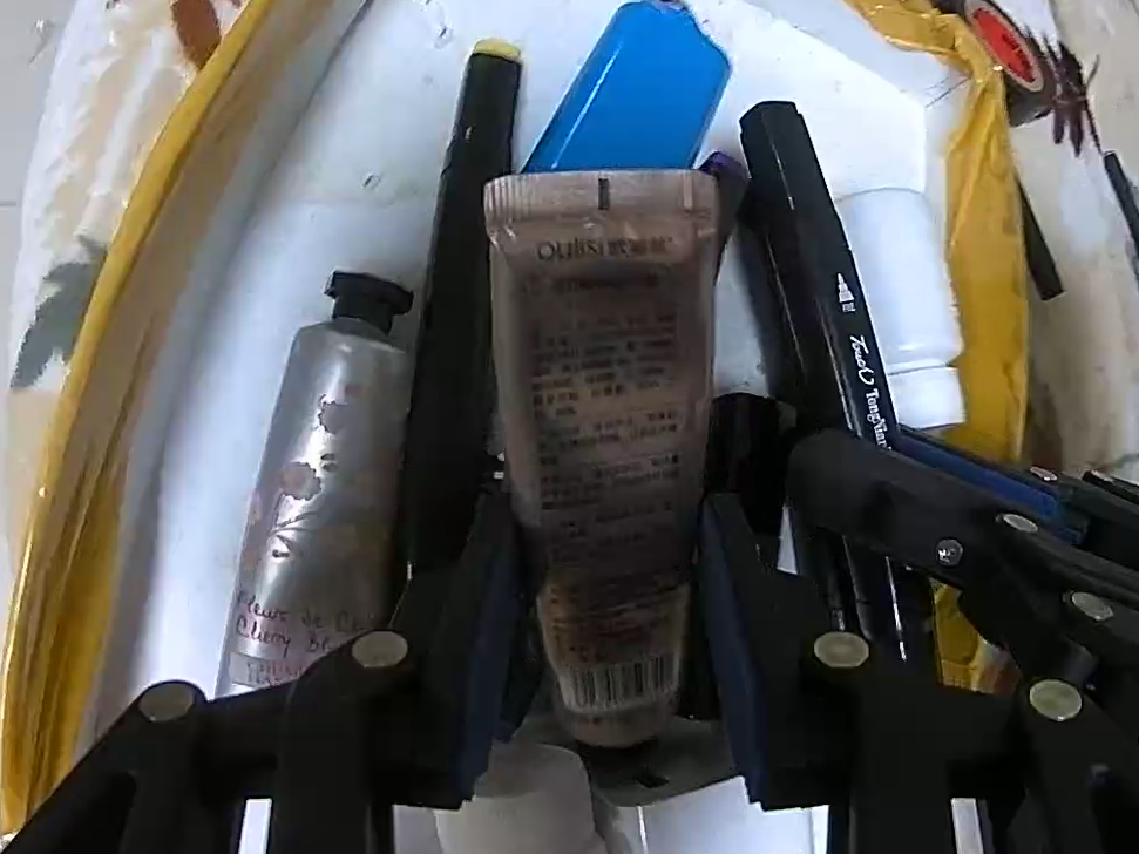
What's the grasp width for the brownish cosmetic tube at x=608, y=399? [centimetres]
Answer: 3.0 cm
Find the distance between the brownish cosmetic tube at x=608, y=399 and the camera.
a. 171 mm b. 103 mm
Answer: b.
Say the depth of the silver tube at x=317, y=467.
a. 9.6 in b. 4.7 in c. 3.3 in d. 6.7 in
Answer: b.
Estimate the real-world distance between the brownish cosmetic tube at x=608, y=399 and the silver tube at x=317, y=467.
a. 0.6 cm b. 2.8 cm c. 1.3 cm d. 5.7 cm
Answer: d.
